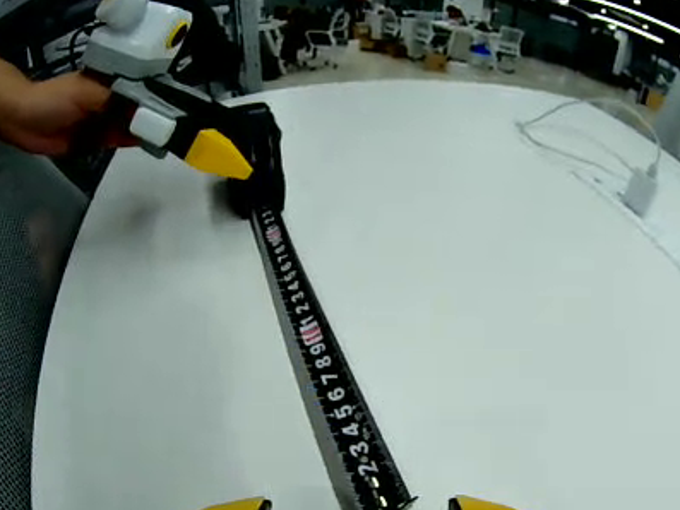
(1) Calculate the distance from the spot at (115, 197) to the spot at (355, 26). (Unit: cm)
Solution: 496.3cm
(2) Of the spot at (264, 249) and the spot at (136, 389), which lies nearer to the camera?
Solution: the spot at (136, 389)
(3) Please tell me whether the spot at (115, 197) or the spot at (355, 26) is farther from the camera.
Solution: the spot at (355, 26)
(4) What depth would a depth sensor at the camera report for the spot at (432, 14)? (Unit: cm)
Solution: 350.8cm
(5) I'd like the distance from the camera to the spot at (280, 438). (Unit: cm)
Solution: 15.6cm
(6) What's the z-distance of the spot at (192, 444) from the camera? (Unit: cm)
Solution: 15.2cm
